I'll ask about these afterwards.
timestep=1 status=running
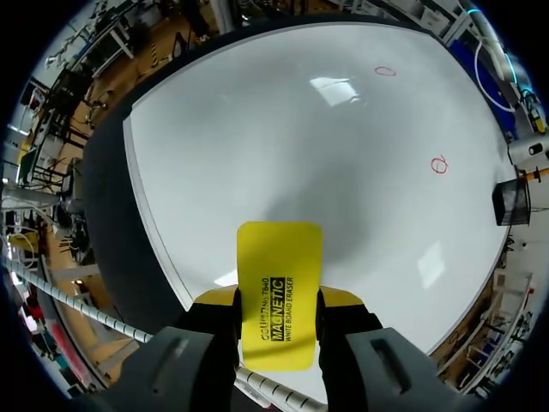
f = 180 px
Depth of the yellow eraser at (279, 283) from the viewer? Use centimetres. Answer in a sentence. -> Along the camera's viewing axis, the yellow eraser at (279, 283) is 8.8 cm out.
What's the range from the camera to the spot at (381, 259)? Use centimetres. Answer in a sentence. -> The image puts the spot at (381, 259) at a depth of 15.6 cm.
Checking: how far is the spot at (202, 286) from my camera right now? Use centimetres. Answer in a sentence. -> The estimated depth of the spot at (202, 286) from the camera is 15.8 cm.
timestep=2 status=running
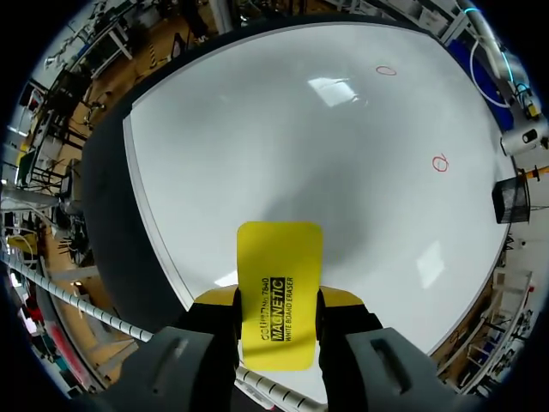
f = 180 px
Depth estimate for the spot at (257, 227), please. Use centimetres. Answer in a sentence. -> The spot at (257, 227) has a depth from the camera of 9.2 cm.
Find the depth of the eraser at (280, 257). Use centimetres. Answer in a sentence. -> The image puts the eraser at (280, 257) at a depth of 9.1 cm.
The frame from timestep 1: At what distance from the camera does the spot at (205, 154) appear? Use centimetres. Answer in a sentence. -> The depth at the spot at (205, 154) is 16.9 cm.
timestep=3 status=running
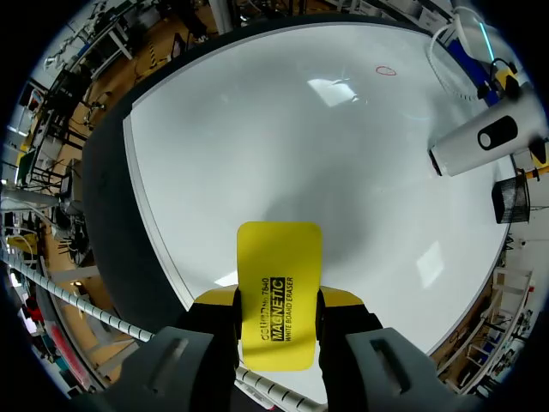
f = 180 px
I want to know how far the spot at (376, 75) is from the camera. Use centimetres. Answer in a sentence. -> In this image, the depth of the spot at (376, 75) is roughly 17.6 cm.
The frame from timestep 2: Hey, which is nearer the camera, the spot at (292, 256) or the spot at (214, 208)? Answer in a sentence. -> Of the spot at (292, 256) and the spot at (214, 208), the lower depth value goes to the spot at (292, 256).
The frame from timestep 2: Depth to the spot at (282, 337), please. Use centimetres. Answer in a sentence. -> The depth of the spot at (282, 337) is 8.4 cm.
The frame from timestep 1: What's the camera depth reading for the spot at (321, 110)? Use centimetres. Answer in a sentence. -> The camera is separated from the spot at (321, 110) by 17.0 cm.
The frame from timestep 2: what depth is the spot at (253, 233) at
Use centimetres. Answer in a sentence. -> The spot at (253, 233) lies at roughly 9.1 cm from the camera.
